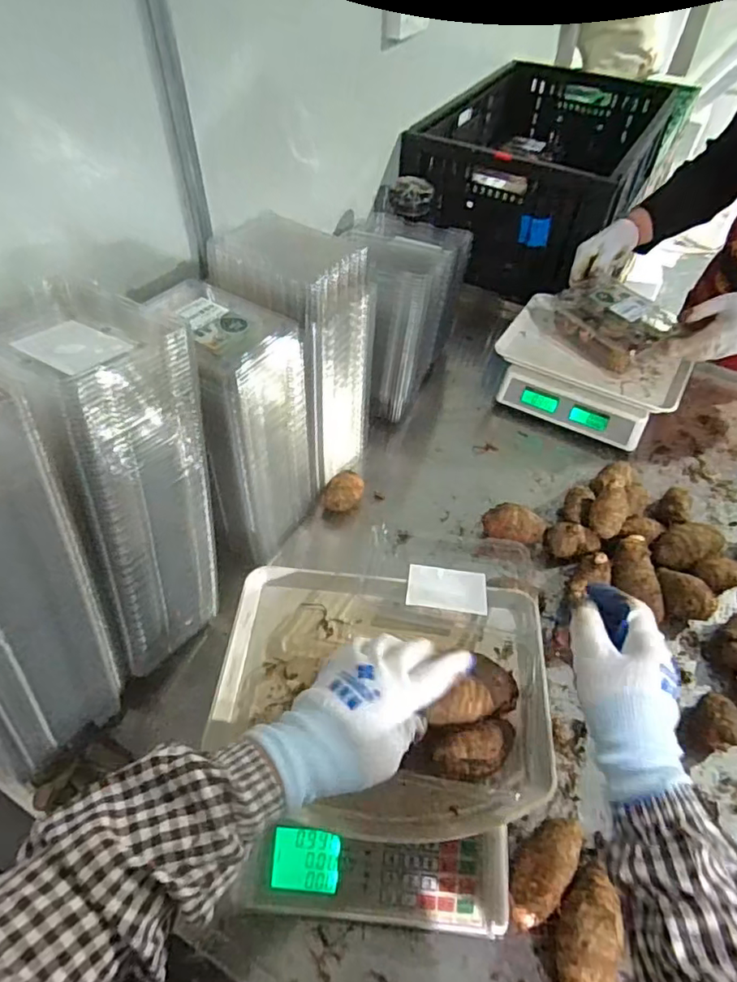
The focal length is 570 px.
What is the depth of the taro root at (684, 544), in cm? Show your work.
Edge pixels: (652, 547), (725, 547)
Real size ~ 9.6 cm
Apparent size = 725 - 652 = 73 px
Distance from the camera = focal length * real size / apparent size = 570 * 9.6 / 73 = 75.0 cm
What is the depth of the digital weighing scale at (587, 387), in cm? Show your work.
Edge pixels: (507, 326), (675, 410)
Real size ~ 30.5 cm
Apparent size = sqrt((675 - 507)**2 + (410 - 326)**2) = 188 px
Distance from the camera = focal length * real size / apparent size = 570 * 30.5 / 188 = 92.5 cm
